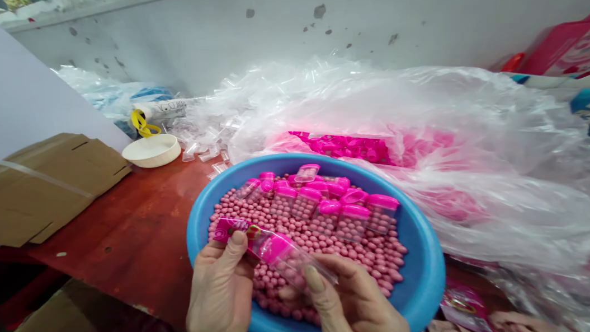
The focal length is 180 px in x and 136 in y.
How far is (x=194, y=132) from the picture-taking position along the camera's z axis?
55.0 cm

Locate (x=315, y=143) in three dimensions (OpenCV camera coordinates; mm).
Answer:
(44, -75, 454)

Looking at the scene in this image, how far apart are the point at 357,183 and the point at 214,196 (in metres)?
0.264

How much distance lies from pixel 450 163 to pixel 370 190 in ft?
0.434

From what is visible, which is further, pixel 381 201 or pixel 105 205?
pixel 105 205

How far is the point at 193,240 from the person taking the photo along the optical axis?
0.728 feet

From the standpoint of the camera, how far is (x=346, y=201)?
0.308 m

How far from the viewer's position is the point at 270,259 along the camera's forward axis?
175 mm

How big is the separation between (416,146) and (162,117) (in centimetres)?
75.0

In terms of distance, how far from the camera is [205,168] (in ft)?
1.573

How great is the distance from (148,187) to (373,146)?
608 millimetres

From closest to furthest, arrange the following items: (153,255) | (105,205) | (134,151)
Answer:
1. (153,255)
2. (105,205)
3. (134,151)

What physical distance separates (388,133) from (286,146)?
181mm

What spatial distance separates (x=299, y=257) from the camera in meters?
0.183

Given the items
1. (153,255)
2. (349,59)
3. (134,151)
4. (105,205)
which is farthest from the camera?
(349,59)

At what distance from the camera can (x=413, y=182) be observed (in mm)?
335

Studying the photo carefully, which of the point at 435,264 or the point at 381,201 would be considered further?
the point at 381,201

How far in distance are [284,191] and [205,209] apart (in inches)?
5.79

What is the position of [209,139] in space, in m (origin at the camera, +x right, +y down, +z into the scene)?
(-0.279, -0.114, 0.527)

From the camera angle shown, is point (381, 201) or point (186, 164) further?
point (186, 164)

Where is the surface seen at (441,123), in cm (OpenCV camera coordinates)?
(24.8, -10.1, 38.1)

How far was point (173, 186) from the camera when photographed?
1.368ft

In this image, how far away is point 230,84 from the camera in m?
0.590
